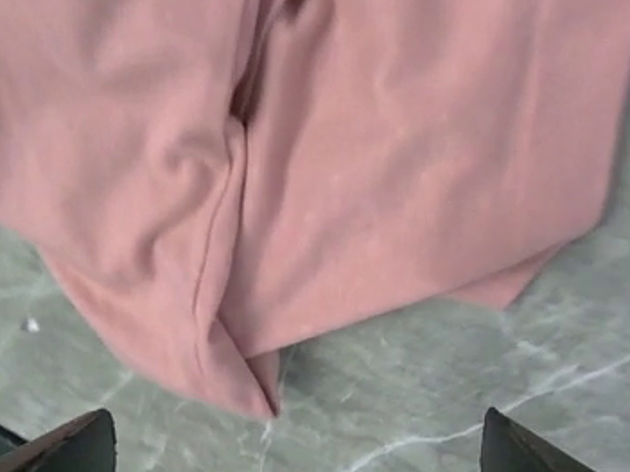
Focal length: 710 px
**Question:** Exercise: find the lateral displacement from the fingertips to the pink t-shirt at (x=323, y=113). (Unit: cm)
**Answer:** 0.6 cm right

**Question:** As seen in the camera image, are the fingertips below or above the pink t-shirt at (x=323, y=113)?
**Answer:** below

